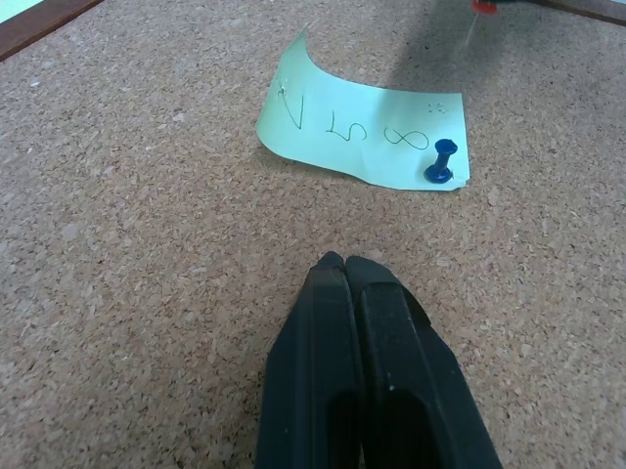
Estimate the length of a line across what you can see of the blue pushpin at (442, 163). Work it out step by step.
Real size ≈ 1.5 cm
Edges: (435, 183), (451, 140)
Size in pixels = √((451 − 435)² + (183 − 140)²) = 46 px
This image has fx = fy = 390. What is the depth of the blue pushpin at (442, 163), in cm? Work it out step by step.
Depth = focal length × real size ÷ size in pixels = 390 × 1.5 ÷ 46 = 12.7 cm
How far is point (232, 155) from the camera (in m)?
0.13
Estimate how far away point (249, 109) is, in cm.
14.3
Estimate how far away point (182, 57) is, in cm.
15.8
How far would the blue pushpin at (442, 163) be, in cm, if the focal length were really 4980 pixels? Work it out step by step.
Depth = focal length × real size ÷ size in pixels = 4980 × 1.5 ÷ 46 = 162.4 cm
